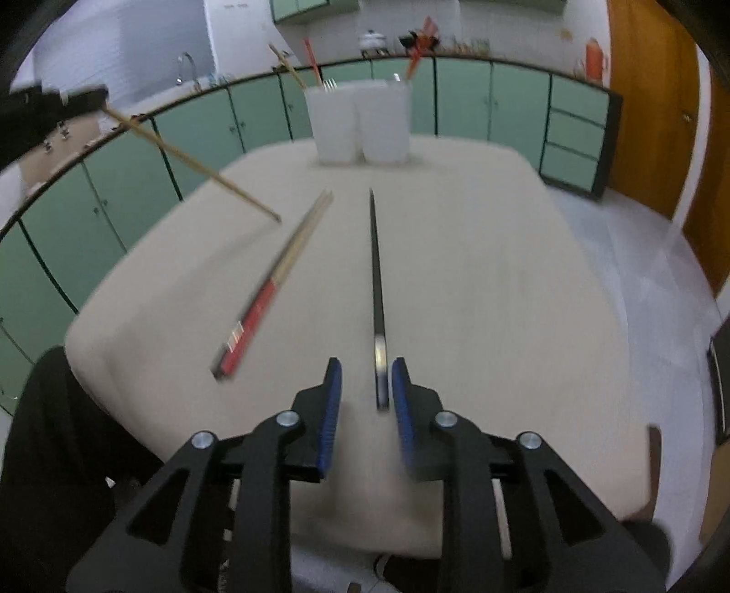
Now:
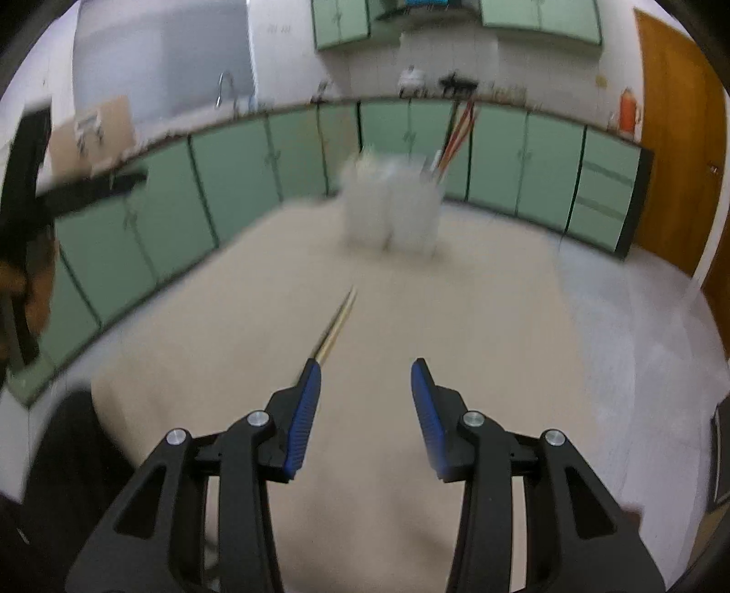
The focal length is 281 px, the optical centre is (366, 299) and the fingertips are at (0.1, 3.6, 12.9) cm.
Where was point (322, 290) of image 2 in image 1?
[293, 197]
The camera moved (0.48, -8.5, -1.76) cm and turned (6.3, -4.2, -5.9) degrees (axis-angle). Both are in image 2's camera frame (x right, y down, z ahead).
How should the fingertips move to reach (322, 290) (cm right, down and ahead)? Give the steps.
Same point in image 1: (293, 197)
Lens distortion: too large to triangulate
Depth by eye ≈ 36.0 cm
Right of the camera = (x − centre x) × depth / focal length = (322 − 366) × 36.0 / 281 = -5.6 cm
Down from the camera = (y − centre y) × depth / focal length = (290 − 299) × 36.0 / 281 = -1.2 cm
Offset = (right, down, depth) − fingertips = (-5.6, -1.2, 36.0) − (0.1, 3.6, 12.9) = (-5.7, -4.8, 23.1) cm
Would the fingertips close on that exact spot? no
